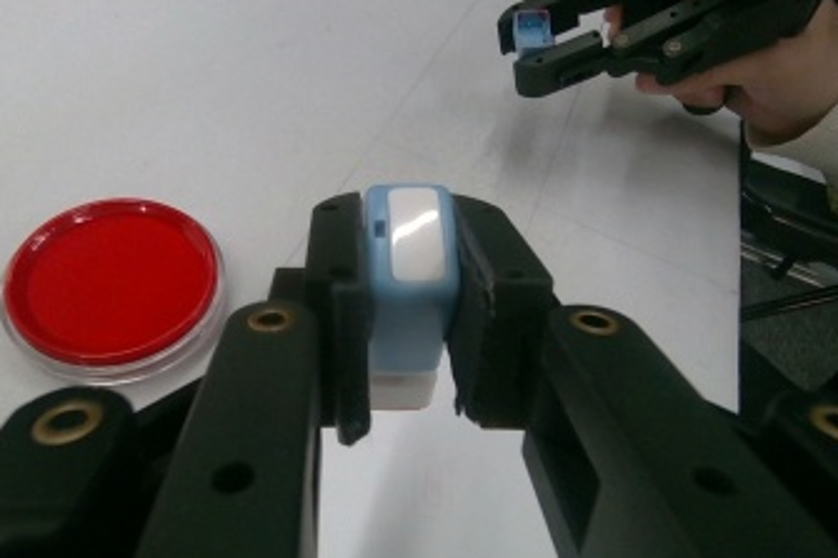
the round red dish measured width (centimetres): 7
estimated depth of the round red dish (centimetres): 21
